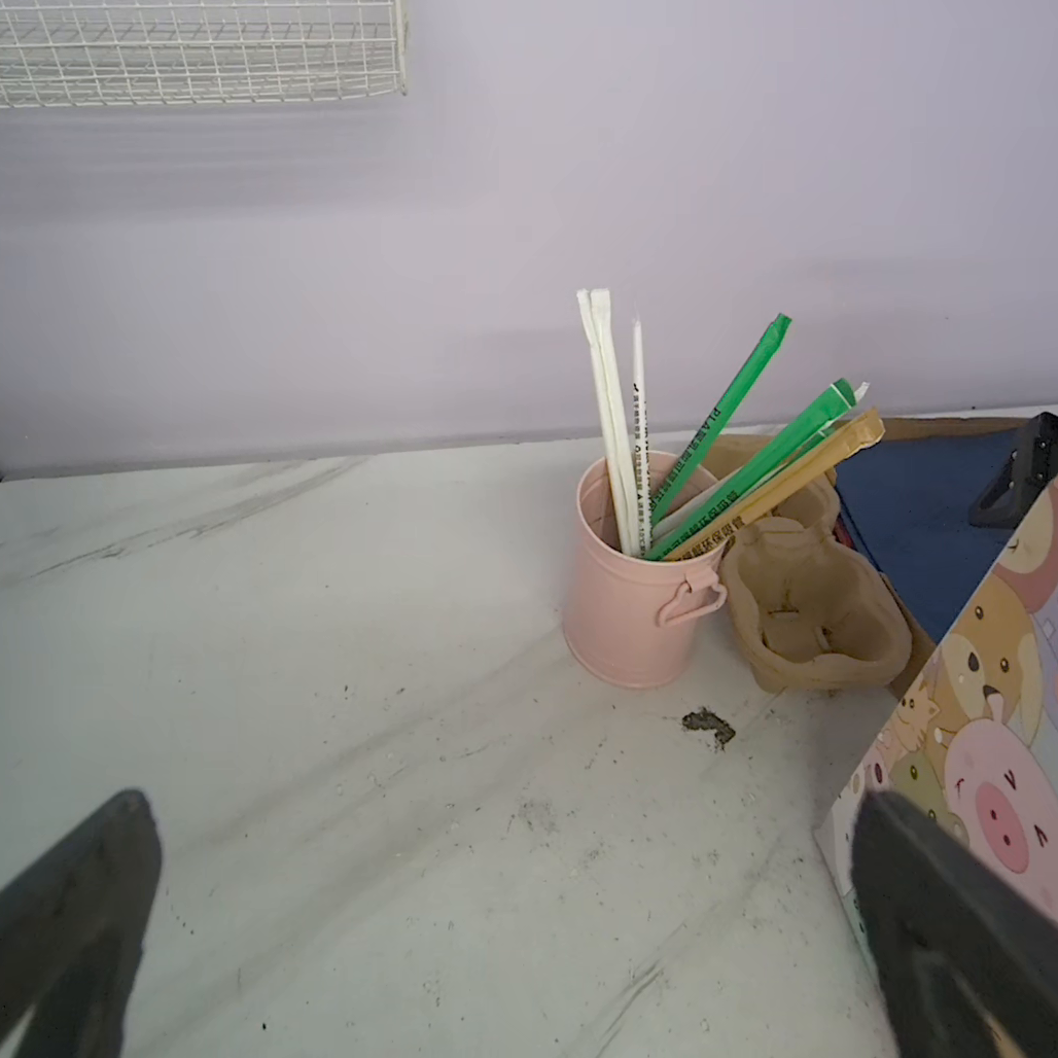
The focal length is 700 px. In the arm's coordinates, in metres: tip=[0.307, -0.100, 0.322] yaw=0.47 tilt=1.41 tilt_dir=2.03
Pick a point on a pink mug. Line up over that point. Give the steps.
Pink mug: pixel (631, 600)
Going straight down, the gripper lands: below the image
Error right in the image ≈ 0.082 m
Error up in the image ≈ 0.231 m
Image right, in the arm's axes = (cos(yaw), sin(yaw)) = (cos(0.47), sin(0.47)) = (0.892, 0.453)
Image up, in the arm's axes = (-sin(yaw), cos(yaw)) = (-0.453, 0.892)
Move = error right × image right + error up × image up = 0.082 × (0.892, 0.453) + 0.231 × (-0.453, 0.892) = (-0.031, 0.243) m
New position = tip + move = (0.307, -0.100) + (-0.031, 0.243) = (0.276, 0.143) m
Distance to move = √((-0.031)² + 0.243²) = 0.245 m
Lined up before moving (within 0.02 m)? 0.245 ≥ 0.02, so no
